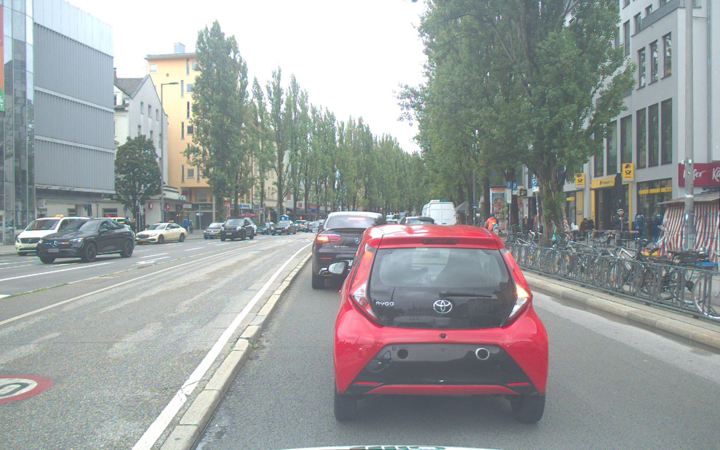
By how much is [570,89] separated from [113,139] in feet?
164

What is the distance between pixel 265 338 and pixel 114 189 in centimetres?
5988

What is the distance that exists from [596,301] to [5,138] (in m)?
41.7

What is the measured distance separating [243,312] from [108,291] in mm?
4057

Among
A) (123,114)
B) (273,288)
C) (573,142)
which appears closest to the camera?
(273,288)

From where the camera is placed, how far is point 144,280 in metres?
13.8

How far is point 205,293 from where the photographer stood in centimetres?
1128

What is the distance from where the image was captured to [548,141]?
92.8 ft

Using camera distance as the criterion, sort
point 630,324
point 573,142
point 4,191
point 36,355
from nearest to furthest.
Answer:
point 36,355 < point 630,324 < point 573,142 < point 4,191

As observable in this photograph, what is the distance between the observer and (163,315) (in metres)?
8.83

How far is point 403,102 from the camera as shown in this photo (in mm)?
32590

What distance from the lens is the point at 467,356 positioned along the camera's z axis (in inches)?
173

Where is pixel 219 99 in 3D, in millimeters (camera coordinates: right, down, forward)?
(-17591, -14057, 72990)

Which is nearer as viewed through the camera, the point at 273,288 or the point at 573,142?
the point at 273,288

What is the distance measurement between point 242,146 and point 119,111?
15.3 m

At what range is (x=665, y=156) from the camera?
3527 centimetres

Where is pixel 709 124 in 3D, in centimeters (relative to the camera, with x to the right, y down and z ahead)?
(1902, -510, 3352)

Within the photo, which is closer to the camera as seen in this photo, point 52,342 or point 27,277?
point 52,342

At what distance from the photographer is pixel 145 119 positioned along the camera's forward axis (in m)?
79.7

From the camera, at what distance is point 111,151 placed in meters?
61.5

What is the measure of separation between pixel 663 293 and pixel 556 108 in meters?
17.3

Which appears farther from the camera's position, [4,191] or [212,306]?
[4,191]

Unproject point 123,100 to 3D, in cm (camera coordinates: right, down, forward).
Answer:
(-3012, -1429, 7526)
